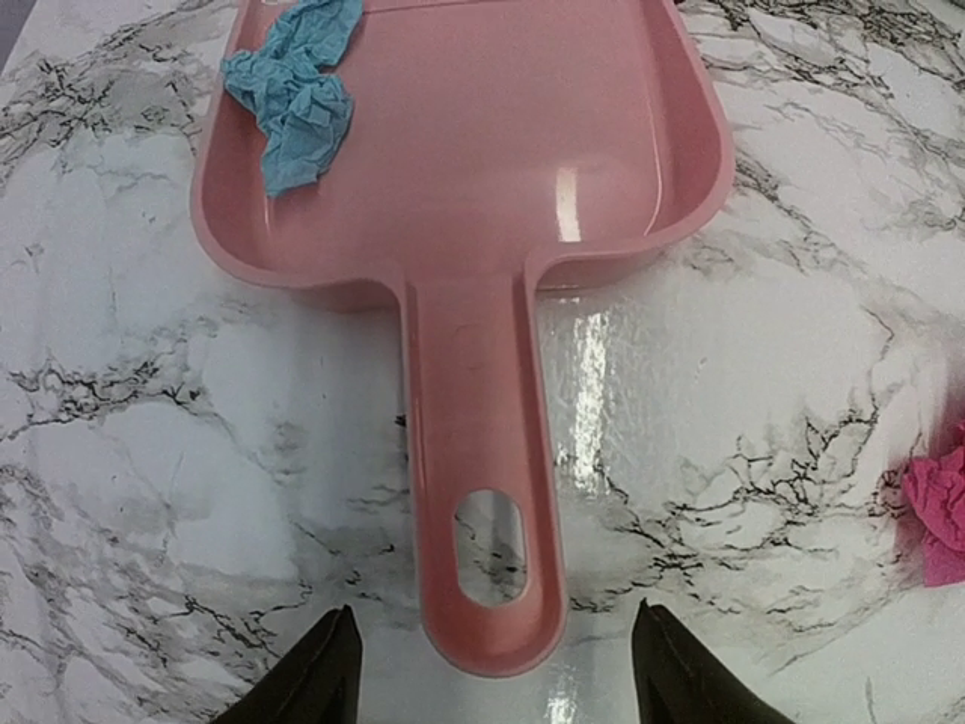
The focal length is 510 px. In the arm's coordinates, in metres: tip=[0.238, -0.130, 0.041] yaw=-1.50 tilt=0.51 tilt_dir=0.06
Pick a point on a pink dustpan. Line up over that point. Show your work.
Pink dustpan: pixel (537, 142)
Where the gripper would land: (496, 637)
Offset right in the picture ≈ 0.015 m
Offset up in the picture ≈ 0.123 m
Picture right, in the arm's axes = (cos(yaw), sin(yaw)) = (cos(-1.50), sin(-1.50)) = (0.071, -0.997)
Picture up, in the arm's axes = (-sin(yaw), cos(yaw)) = (0.997, 0.071)
Move = offset right × picture right + offset up × picture up = 0.015 × (0.071, -0.997) + 0.123 × (0.997, 0.071) = (0.124, -0.006) m
Goal = tip + move = (0.238, -0.130) + (0.124, -0.006) = (0.362, -0.136) m
Distance to move = √(0.124² + (-0.006)²) = 0.124 m
Lined up before moving (within 0.02 m)? 0.124 ≥ 0.02, so no
